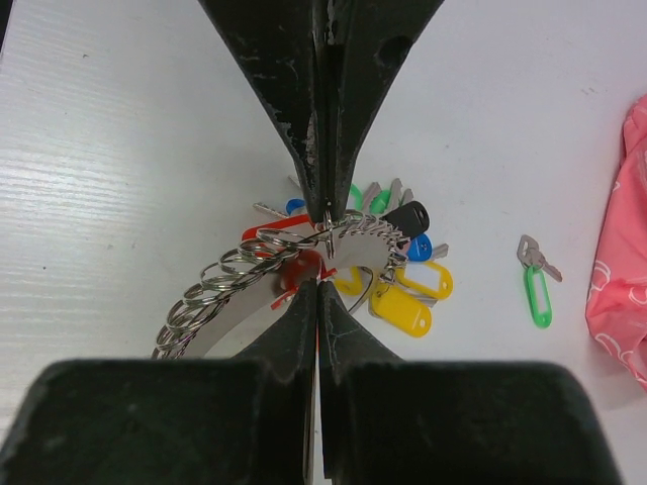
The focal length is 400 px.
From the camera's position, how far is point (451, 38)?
0.311 m

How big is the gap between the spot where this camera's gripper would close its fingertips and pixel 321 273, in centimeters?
1.4

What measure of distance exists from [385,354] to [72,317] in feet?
0.514

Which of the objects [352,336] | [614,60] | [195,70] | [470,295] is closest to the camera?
[352,336]

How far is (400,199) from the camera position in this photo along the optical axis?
26.4 centimetres

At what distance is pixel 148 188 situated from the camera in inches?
7.79

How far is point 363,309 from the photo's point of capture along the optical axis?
0.783ft

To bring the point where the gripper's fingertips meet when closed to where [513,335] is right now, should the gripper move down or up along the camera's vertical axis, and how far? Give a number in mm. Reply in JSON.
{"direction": "down", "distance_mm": 51}

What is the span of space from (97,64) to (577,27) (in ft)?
1.436

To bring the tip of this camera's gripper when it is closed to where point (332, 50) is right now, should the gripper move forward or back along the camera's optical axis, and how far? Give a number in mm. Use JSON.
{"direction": "back", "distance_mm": 61}

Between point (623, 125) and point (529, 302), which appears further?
point (623, 125)

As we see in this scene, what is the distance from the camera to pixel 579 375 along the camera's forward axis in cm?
31.0

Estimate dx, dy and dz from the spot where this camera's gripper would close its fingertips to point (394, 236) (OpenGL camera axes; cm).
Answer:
(3.7, 2.0, -4.6)

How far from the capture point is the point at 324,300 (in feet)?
0.390

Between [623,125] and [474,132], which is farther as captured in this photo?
[623,125]

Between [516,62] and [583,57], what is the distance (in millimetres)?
106

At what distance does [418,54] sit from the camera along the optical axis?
0.960ft

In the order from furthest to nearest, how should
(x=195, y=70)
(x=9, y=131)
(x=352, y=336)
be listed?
1. (x=195, y=70)
2. (x=9, y=131)
3. (x=352, y=336)

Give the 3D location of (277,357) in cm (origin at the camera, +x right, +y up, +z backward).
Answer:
(-0.9, -2.2, -7.8)

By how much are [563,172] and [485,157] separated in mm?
94

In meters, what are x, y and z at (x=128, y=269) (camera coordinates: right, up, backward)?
(-0.093, -0.012, -0.188)

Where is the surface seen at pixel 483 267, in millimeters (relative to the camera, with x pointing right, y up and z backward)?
(116, -17, -285)

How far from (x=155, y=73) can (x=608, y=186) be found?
0.395 meters

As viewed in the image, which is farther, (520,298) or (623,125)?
(623,125)

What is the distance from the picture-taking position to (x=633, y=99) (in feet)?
1.364

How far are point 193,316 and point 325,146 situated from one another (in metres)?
0.071

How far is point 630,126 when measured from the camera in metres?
0.388
